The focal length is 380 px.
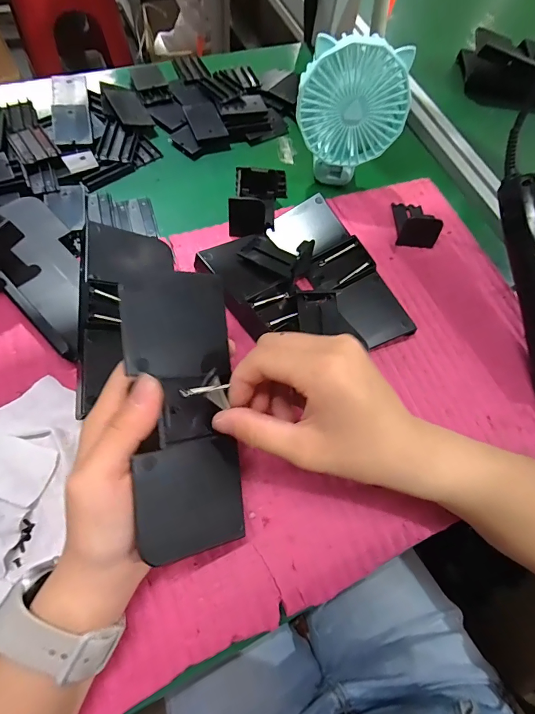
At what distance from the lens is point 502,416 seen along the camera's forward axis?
31.9cm

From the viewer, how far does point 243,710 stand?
1.323ft

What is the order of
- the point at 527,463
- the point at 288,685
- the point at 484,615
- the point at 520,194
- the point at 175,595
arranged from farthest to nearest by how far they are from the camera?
the point at 484,615
the point at 288,685
the point at 520,194
the point at 527,463
the point at 175,595

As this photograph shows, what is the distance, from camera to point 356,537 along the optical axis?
0.886ft

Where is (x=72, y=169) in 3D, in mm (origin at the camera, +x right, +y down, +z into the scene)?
(-193, -187, 390)

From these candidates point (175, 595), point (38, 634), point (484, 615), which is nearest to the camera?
point (38, 634)

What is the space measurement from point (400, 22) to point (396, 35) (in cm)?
2.9

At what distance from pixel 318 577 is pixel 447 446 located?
124mm

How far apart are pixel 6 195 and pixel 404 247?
373 millimetres

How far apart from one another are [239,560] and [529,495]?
20.5cm

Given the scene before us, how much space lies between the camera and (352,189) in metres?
0.425

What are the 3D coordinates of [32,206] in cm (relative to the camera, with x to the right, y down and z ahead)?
(-21.0, -13.5, 35.4)

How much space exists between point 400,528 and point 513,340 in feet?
0.682

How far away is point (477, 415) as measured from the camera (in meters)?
0.318

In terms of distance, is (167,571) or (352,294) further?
(352,294)

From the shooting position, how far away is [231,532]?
0.237 metres

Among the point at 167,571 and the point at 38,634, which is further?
the point at 167,571

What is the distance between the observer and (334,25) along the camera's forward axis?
1.594 ft

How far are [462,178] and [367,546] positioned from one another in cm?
42.2

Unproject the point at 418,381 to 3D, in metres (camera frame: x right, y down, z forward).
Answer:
(0.130, 0.021, 0.326)

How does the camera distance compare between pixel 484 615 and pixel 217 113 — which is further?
pixel 484 615

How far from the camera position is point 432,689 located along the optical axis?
389 millimetres

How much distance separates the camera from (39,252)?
332 millimetres
